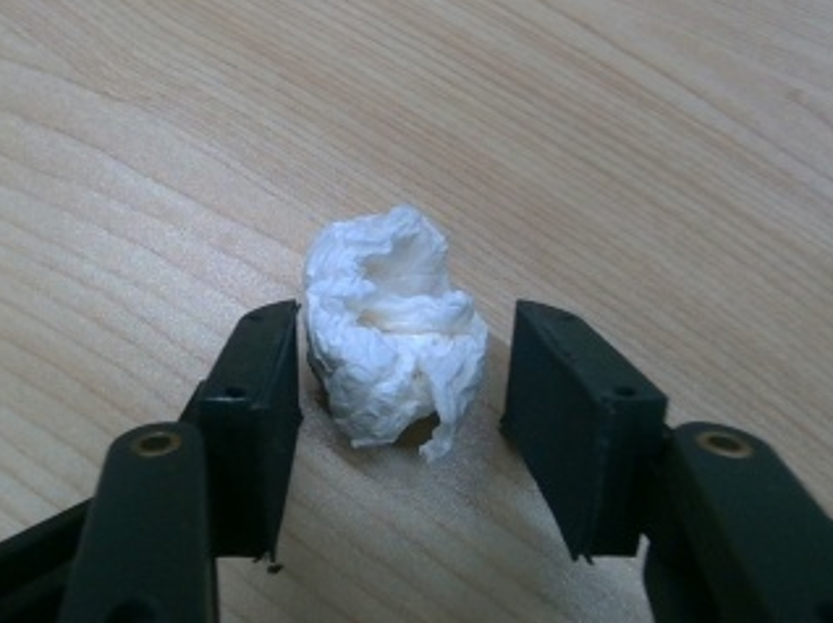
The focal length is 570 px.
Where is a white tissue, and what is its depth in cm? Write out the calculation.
Location: (394, 328)
Endpoints: (346, 221), (445, 455)
Span in pixels = √((445 - 346)² + (455 - 221)²) = 254 px
Real span ≈ 3.6 cm
Distance from the camera = focal length · real span / span in pixels = 570 · 3.6 / 254 = 8.1 cm
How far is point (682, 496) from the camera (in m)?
0.061
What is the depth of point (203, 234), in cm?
12.4
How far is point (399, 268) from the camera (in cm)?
8.4
